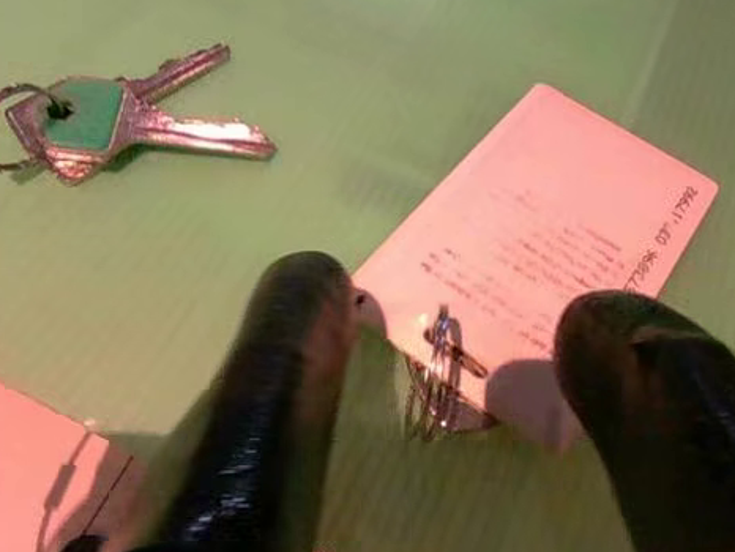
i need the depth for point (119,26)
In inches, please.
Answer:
6.8 in.
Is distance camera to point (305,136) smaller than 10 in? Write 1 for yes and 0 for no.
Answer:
1
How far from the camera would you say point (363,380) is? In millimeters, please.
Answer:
128 mm.
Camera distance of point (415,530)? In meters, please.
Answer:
0.117 m.
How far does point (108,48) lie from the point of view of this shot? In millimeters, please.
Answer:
168 mm.
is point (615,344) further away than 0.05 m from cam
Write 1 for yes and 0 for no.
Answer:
1
